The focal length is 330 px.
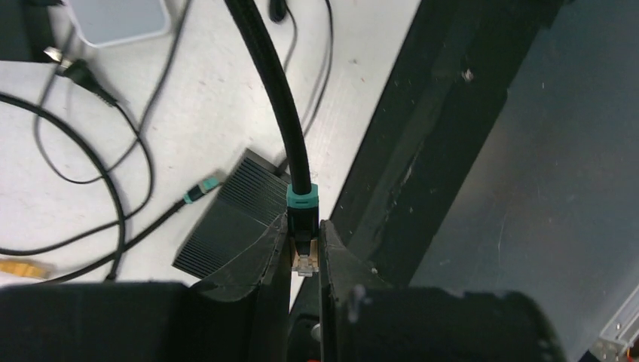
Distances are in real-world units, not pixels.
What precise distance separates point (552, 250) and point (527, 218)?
0.252ft

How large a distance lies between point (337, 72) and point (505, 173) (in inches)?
9.16

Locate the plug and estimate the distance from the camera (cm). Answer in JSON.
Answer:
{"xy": [303, 225], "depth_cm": 12.1}

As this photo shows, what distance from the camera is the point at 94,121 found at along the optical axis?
0.294 meters

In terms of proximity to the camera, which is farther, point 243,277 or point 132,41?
point 132,41

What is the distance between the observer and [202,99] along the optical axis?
0.301 meters

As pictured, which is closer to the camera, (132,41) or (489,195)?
(132,41)

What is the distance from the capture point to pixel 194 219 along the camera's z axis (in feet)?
1.126

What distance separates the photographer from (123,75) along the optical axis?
284 mm

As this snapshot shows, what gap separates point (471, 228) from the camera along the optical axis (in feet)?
1.317

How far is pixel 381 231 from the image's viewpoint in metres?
0.383

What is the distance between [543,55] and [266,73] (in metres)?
0.361

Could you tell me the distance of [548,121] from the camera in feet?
1.193

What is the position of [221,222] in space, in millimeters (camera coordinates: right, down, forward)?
(-95, 36, 322)

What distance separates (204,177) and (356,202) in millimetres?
164

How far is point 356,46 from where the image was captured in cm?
30.5

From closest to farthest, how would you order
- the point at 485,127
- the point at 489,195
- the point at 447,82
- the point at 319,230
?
the point at 319,230 → the point at 447,82 → the point at 485,127 → the point at 489,195

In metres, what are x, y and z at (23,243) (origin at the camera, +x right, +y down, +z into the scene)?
(-0.297, 0.059, 0.325)
